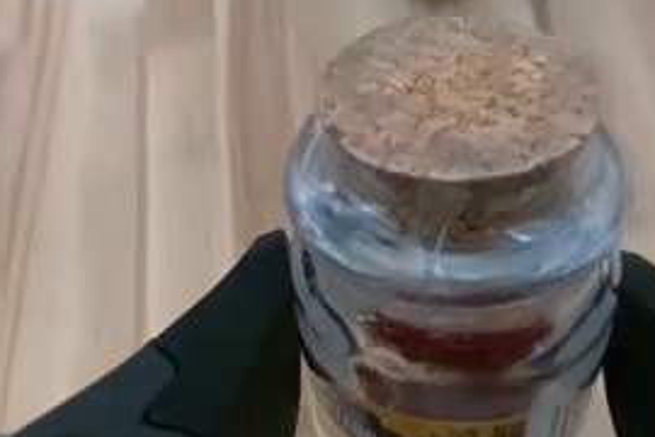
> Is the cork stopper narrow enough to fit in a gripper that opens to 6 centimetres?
Yep
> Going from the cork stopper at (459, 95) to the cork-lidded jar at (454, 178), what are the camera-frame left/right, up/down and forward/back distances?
Left by 0.1 centimetres, down by 0.8 centimetres, back by 0.9 centimetres
